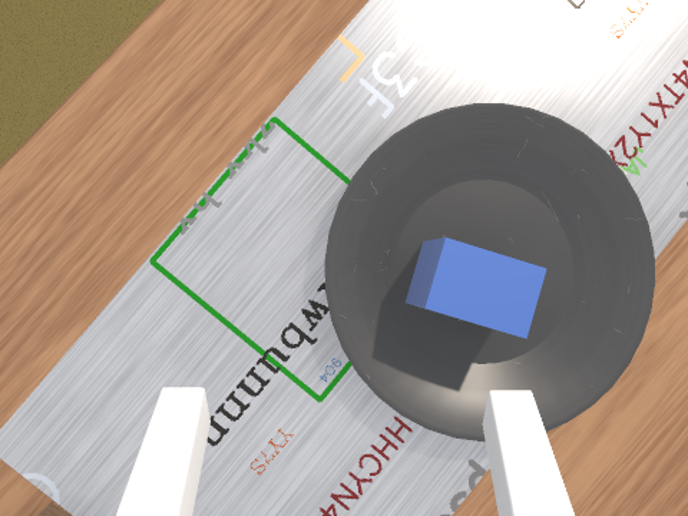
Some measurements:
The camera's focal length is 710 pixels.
Q: Say which is nearer to the lens: the plate seen at x=509, y=209 or the block seen at x=476, y=285.
A: block
Q: Tell me the distance from the viewpoint to the spot at pixel x=579, y=39. Answer in inches.
A: 16.7
Q: How far away from the viewer does the spot at pixel x=371, y=386 sit (inches)?
A: 15.3
Q: What depth would a depth sensor at the camera report for the spot at pixel x=505, y=367 (inches)?
A: 16.2
Q: Along the viewing direction, how far away is the spot at pixel x=321, y=22 (inches)?
A: 16.2
Q: Quick check: how far is the block seen at x=476, y=285 from the spot at pixel x=422, y=126 (inches)?
A: 3.8
Q: Please give distance of the plate seen at x=509, y=209 from the spot at pixel x=177, y=354. Answer in inches.
A: 8.2
Q: how far away is the spot at pixel x=622, y=116 from the camera in this shot
Answer in inches.
A: 16.8
